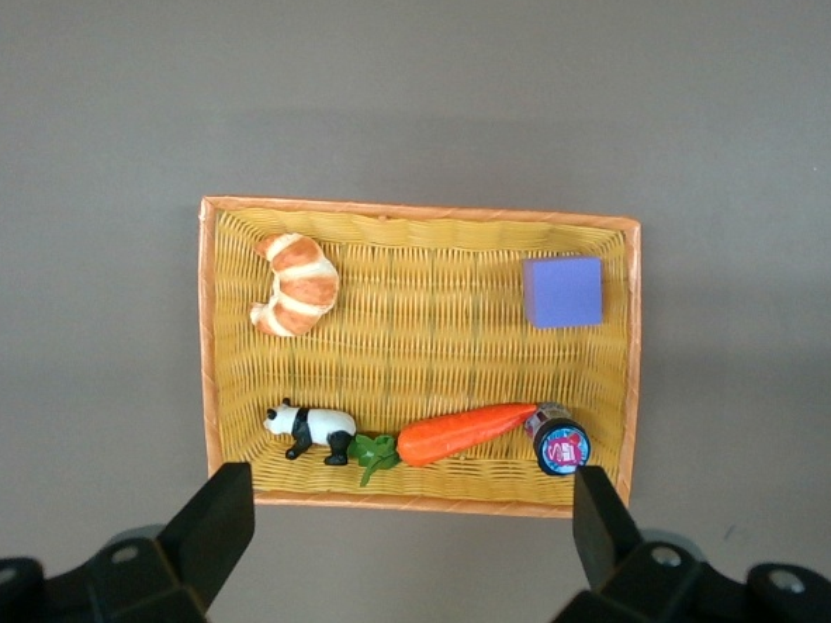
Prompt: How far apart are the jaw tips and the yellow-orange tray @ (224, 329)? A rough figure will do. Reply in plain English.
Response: Right now, the yellow-orange tray @ (224, 329) is 16 inches from the gripper tips.

